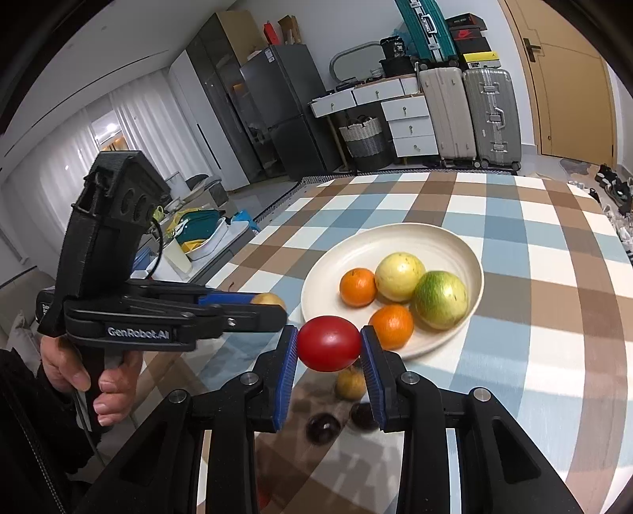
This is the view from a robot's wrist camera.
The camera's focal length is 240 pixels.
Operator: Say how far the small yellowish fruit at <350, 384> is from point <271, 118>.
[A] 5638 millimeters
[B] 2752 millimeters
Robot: B
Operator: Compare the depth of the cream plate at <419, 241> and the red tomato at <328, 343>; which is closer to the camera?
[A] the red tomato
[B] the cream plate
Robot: A
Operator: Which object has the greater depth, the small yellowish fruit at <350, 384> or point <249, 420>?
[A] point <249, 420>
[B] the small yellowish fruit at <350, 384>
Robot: B
